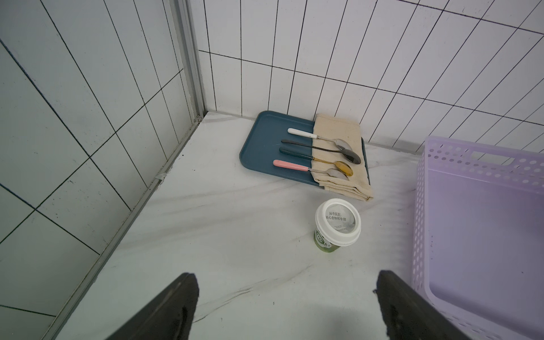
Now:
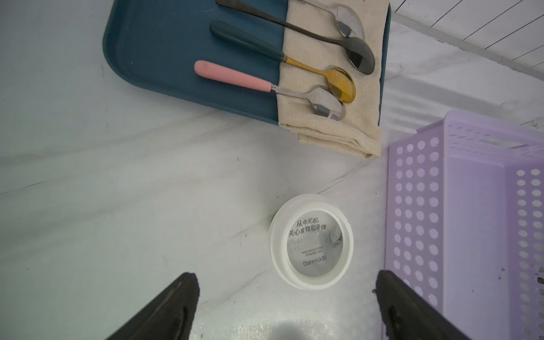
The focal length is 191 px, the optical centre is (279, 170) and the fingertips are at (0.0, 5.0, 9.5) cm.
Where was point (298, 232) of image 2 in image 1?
[330, 218]
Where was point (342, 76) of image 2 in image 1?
[343, 164]
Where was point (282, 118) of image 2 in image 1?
[315, 177]
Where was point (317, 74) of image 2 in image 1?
[330, 163]
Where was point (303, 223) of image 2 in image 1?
[333, 214]
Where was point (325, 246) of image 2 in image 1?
[346, 225]
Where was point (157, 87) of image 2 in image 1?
[258, 169]
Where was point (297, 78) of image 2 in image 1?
[320, 165]
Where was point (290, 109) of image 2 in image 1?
[319, 175]
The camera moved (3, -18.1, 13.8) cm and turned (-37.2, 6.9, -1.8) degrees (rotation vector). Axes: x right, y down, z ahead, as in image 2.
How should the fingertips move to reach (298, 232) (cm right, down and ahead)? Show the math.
Same point in image 1: (330, 218)
Lens distortion: small
With the camera's turn undone = (330, 218) rotated by (37.2, -6.9, 1.8) degrees = (308, 90)
Parallax in y = 90 - 232 = -142 px
Pixels from centre = 90 - 170 = -80 px
Depth = (focal length * move down - pixels from centre * move ahead) / parallax = (191 * (-18.1) - (-80) * 13.8) / (-142) = (-3457.1 - (-1104)) / (-142) = -2353.1 / (-142) = 16.6 cm
Right of the camera: about 1.6 cm
Down from the camera: about 5.1 cm
Offset = (right, down, depth) - fingertips = (1.6, 5.1, 16.6) - (0.0, 5.0, 9.5) = (1.6, 0.1, 7.1) cm
Between the fingers? no
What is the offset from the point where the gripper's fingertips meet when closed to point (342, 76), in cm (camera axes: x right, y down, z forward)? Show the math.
Same point in image 1: (343, 164)
Lens distortion: small, but non-square pixels can throw off triangulation
Depth: about 23.1 cm
Right of the camera: about 7.6 cm
Down from the camera: about -10.6 cm
Offset = (right, down, depth) - fingertips = (7.6, -10.6, 23.1) - (0.0, 5.0, 9.5) = (7.6, -15.6, 13.6) cm
Between the fingers? no
